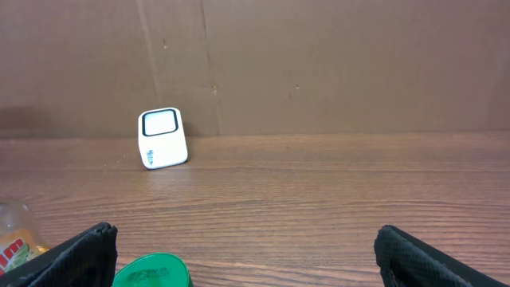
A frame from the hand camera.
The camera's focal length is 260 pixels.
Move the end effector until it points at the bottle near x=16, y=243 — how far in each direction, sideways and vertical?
Left 20.6 cm / down 10.1 cm

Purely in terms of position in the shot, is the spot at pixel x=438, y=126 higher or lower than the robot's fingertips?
Higher

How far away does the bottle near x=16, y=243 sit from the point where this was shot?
22.2 cm

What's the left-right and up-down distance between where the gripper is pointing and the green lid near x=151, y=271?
Left 8.2 cm / down 10.9 cm

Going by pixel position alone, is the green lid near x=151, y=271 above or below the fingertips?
Below

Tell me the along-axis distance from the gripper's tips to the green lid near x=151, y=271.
7.3 cm

